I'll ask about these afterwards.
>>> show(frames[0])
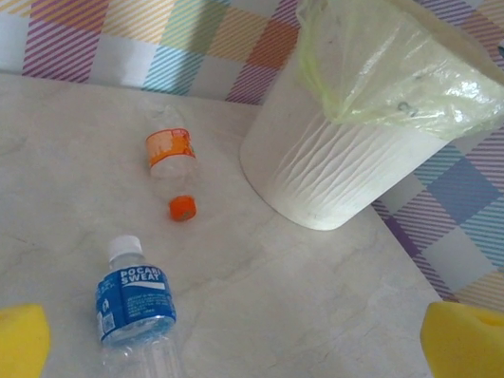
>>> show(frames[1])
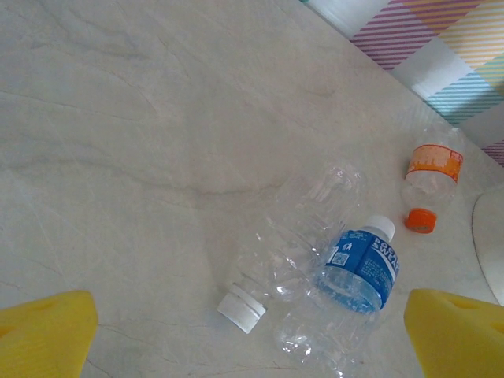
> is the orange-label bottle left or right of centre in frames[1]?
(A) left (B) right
(B)
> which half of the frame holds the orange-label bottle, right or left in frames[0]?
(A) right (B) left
(B)
